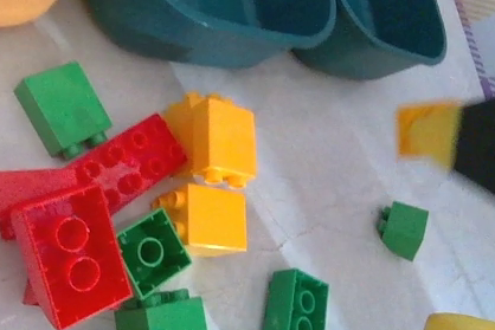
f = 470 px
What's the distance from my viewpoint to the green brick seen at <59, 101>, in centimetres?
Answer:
The depth is 22.5 centimetres.
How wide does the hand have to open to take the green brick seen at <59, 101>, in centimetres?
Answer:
Maybe 3.5 centimetres.
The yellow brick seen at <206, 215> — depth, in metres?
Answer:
Its depth is about 0.239 metres.
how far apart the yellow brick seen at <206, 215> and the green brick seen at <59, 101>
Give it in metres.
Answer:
Approximately 0.092 metres.
